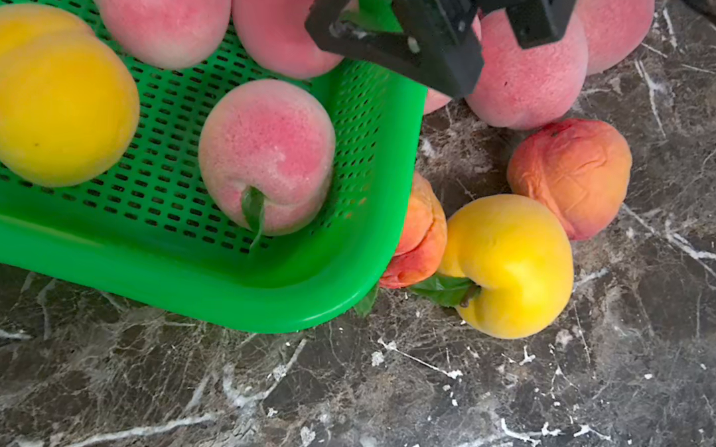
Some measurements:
### As seen in the photo, which lies farther from the camera: the orange-red peach located at (415, 234) or the spot at (75, 138)?
The orange-red peach located at (415, 234).

### If you measured from the camera, would the spot at (179, 321) or the spot at (340, 228) be closer?
The spot at (340, 228).

### Need the farther of the spot at (84, 69) and the spot at (131, 170) from the camera.
The spot at (131, 170).

